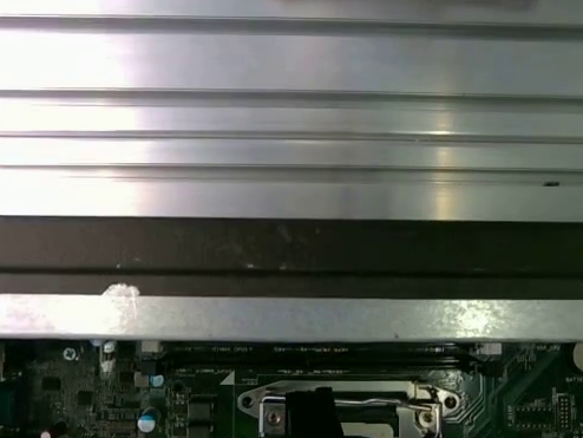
Prompt: Distance from point (x=34, y=420) to the cover located at (x=268, y=413)? Give it in centimetres. Format: JSON
Response: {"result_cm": 10.7}

Prompt: How distant is point (x=490, y=15) from point (x=262, y=97)? Give it in centimetres. Format: JSON
Response: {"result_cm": 13.1}

Prompt: How far off is the cover located at (x=268, y=413) from whoever took this picture? Give it in centimetres. Format: JSON
Response: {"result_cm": 20.9}

Prompt: Point (x=559, y=73): how much farther than point (x=34, y=420)? Give it in centimetres. Format: JSON
Response: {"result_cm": 5.0}

